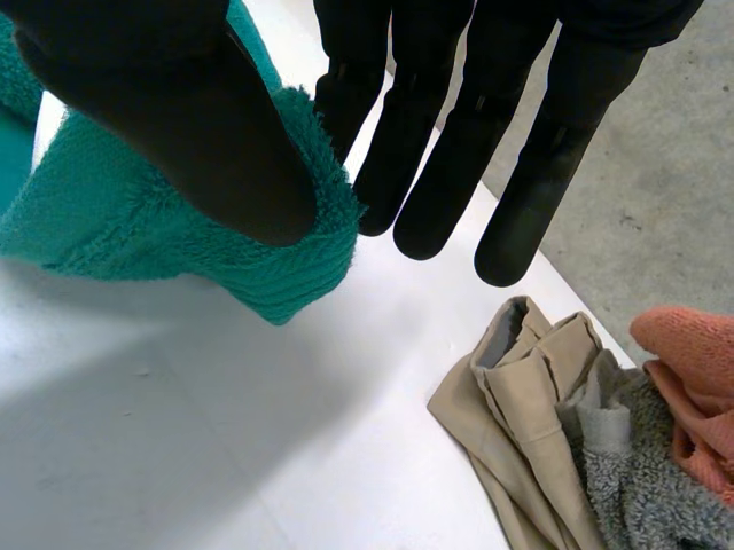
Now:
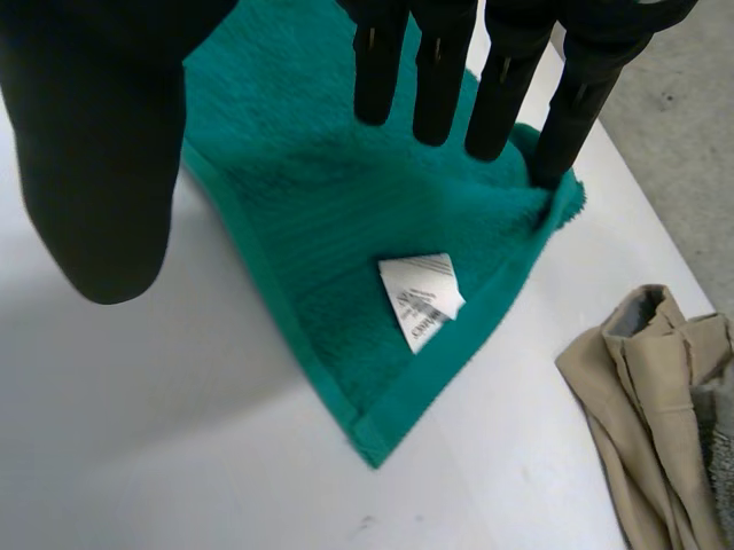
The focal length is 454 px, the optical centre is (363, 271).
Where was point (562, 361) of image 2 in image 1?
[434, 403]
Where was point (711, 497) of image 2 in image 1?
[595, 521]
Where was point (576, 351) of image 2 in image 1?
[448, 388]
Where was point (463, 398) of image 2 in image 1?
[316, 486]
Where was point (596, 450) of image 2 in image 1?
[485, 494]
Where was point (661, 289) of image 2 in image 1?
[524, 299]
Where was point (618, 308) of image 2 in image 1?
[489, 328]
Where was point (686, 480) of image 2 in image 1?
[569, 508]
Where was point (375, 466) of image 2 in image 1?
out of view
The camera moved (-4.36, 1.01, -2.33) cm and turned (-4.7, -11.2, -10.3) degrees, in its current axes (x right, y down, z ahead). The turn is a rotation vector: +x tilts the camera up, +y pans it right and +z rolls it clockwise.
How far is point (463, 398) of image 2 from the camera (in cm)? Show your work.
Same point in image 1: (316, 486)
Lens distortion: small
Corrected for the turn = (316, 486) rotated by (4.7, 11.2, 10.3) degrees = (372, 437)
Parallax in x = 372 − 463 = -91 px
Pixels from centre = 372 − 363 = 9 px
Depth = (focal length × move right − pixels from centre × move ahead) / parallax = (454 × (-4.36) − 9 × (-2.33)) / (-91) = (-1979.44 − (-20.97)) / (-91) = -1958.47 / (-91) = 21.5 cm
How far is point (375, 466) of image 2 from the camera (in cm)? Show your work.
Same point in image 1: out of view, so can't triangulate
Depth by eye ≈ 16.7 cm
